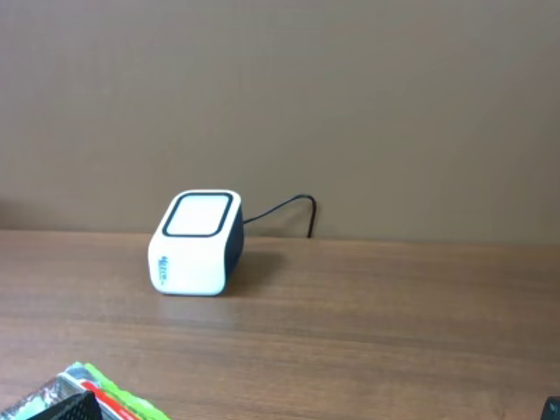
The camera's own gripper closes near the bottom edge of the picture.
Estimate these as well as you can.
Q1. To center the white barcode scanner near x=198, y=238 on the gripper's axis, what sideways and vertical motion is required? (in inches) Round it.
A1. left by 5 inches / down by 5 inches

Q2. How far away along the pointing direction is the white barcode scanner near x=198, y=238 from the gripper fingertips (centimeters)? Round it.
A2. 39 centimeters

